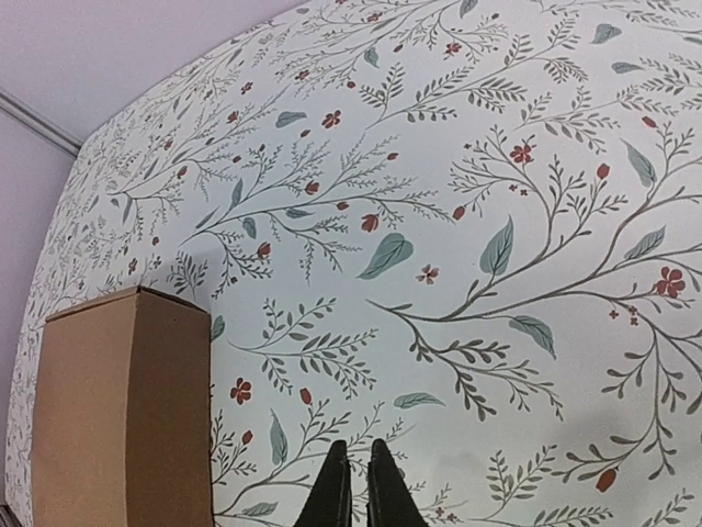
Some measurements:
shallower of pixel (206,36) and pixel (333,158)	Pixel (333,158)
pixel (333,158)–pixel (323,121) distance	4 centimetres
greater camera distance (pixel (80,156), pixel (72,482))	Pixel (80,156)
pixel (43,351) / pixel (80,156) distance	51 centimetres
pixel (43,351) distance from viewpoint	25 centimetres
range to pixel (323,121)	27 centimetres
